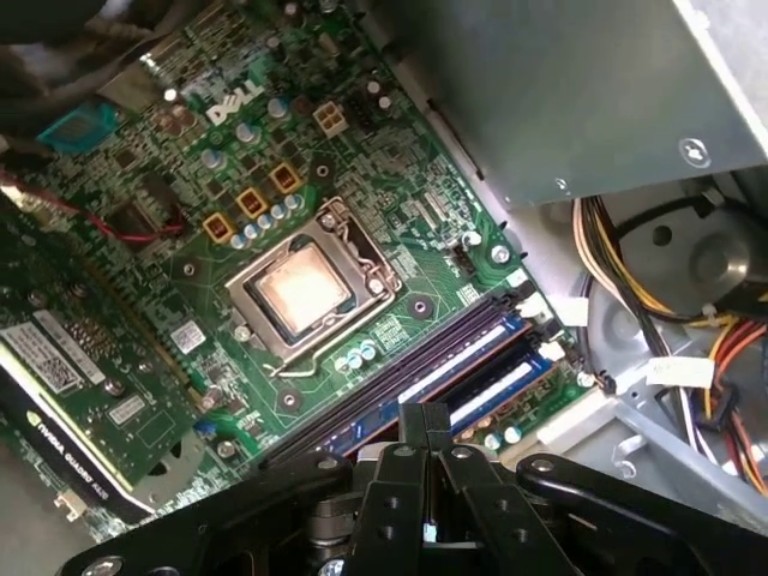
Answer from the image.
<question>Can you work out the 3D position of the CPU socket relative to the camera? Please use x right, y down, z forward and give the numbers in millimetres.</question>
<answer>(-34, 0, 211)</answer>
